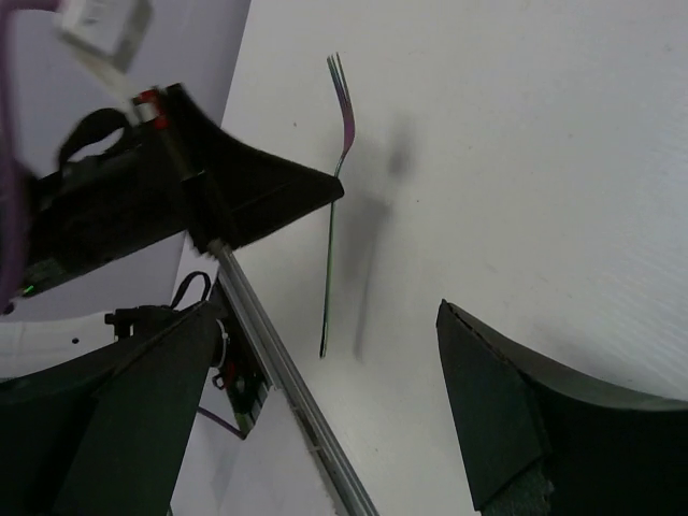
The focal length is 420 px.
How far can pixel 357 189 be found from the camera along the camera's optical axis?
0.368m

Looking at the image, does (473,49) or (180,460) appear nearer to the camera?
(180,460)

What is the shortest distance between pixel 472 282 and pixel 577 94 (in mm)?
118

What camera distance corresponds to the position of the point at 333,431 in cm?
37.5

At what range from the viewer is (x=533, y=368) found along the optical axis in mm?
89

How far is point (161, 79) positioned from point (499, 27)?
1.794ft

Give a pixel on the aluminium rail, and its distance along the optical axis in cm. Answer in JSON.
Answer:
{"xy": [282, 367], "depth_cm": 45.6}

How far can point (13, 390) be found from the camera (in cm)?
7.1

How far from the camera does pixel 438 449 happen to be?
27.8 cm

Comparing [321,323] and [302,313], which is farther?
[302,313]

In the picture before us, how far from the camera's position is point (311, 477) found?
1.288ft

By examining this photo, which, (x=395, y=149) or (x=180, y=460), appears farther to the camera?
(x=395, y=149)

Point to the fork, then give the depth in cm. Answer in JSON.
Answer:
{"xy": [347, 118], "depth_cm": 38.6}

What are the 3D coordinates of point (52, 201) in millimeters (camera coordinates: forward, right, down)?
(224, -157, -34)

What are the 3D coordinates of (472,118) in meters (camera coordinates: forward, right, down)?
(0.271, 0.083, -0.094)

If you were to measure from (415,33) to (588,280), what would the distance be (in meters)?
0.226

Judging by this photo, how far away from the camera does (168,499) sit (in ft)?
0.358

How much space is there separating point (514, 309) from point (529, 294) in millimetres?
13

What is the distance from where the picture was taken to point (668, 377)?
17.8 cm
